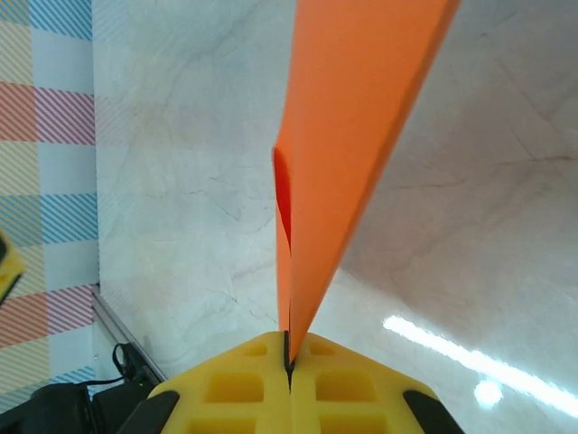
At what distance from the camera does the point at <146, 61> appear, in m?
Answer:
0.396
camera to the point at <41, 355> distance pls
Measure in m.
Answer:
0.640
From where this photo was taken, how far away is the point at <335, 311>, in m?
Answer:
0.211
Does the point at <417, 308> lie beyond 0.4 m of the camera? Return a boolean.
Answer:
False
